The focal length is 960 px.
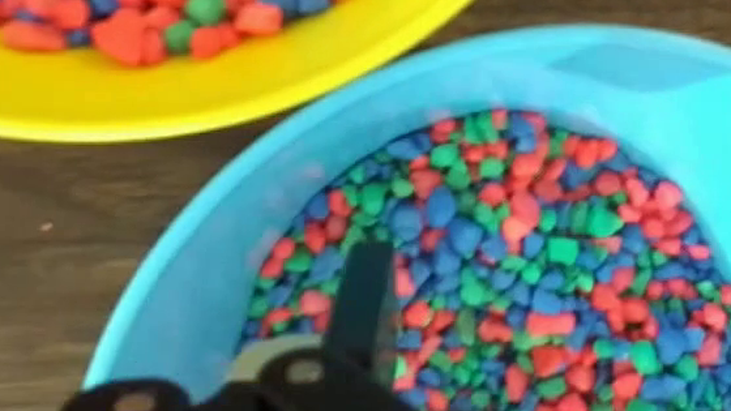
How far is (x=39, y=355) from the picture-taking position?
0.228 m

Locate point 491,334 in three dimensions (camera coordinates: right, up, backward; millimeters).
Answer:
(30, -30, -225)

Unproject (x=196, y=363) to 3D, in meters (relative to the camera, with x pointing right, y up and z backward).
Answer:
(-0.033, -0.031, -0.199)

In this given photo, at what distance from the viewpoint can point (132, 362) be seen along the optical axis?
6.62 inches

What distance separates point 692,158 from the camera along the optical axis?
0.212m

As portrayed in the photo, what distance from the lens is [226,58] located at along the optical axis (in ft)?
0.568

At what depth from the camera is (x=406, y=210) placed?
0.211 metres

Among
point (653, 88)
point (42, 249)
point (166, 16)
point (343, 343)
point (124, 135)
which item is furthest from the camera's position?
point (42, 249)

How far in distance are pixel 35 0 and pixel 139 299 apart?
61 millimetres

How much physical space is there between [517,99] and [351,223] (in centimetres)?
4.6

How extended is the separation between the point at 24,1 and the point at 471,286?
11.0cm

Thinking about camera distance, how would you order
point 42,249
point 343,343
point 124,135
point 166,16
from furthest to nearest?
point 42,249, point 166,16, point 124,135, point 343,343

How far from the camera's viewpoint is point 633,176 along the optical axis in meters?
0.218

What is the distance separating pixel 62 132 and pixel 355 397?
67mm

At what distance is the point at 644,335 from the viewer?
0.230 meters

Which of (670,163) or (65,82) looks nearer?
(65,82)

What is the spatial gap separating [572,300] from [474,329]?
0.96 inches

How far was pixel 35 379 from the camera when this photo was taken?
23.0 centimetres

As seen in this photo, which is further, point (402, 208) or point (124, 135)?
point (402, 208)

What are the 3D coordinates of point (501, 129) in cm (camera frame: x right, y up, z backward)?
(3.1, 1.7, -21.1)

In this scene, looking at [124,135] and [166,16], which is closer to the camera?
[124,135]

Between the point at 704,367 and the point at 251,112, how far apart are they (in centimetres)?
13.9

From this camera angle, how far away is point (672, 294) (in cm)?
22.8
